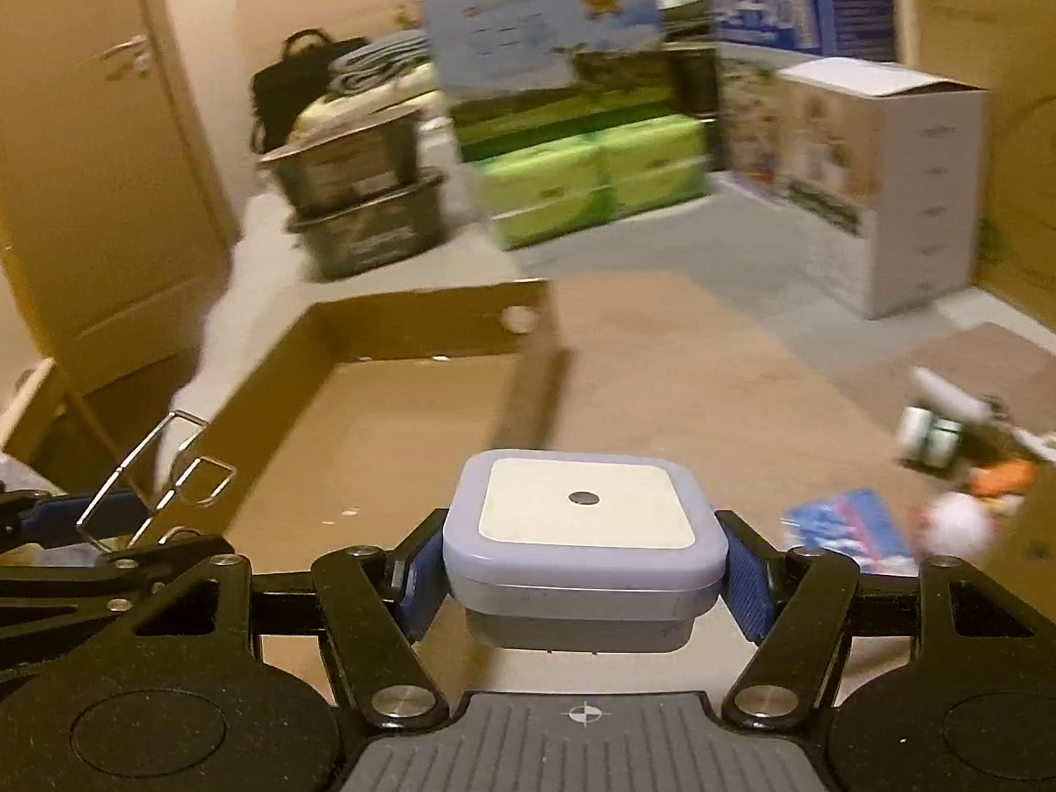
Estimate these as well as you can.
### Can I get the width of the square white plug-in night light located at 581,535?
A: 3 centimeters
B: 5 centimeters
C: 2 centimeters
B

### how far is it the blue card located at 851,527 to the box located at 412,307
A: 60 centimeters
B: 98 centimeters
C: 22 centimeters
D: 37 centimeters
D

